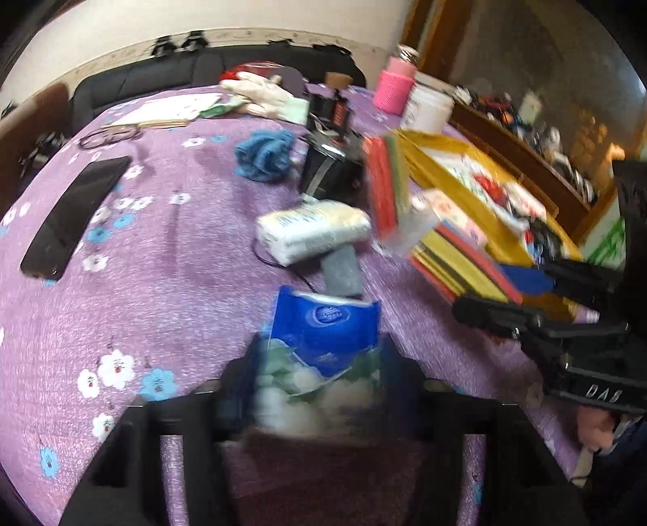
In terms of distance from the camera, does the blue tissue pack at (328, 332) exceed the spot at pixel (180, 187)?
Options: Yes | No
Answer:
No
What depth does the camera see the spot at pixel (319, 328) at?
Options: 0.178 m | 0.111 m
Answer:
0.111 m
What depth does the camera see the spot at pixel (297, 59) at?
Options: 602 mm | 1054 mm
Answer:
1054 mm
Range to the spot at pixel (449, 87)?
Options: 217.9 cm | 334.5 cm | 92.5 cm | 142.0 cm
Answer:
92.5 cm
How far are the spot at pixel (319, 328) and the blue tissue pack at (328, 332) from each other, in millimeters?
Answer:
4 mm.
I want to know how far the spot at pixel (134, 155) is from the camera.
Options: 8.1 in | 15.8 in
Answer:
8.1 in
